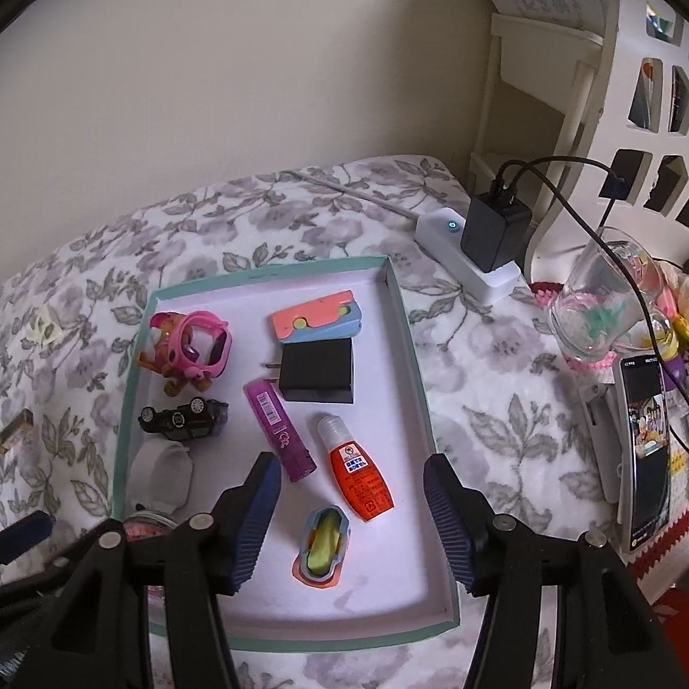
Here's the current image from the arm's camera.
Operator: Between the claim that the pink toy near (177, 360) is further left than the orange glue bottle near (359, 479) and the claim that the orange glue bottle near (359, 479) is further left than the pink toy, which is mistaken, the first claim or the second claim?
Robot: the second claim
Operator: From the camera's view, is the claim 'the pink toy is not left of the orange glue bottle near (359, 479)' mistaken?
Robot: yes
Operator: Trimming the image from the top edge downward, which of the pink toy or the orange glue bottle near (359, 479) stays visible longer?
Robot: the orange glue bottle
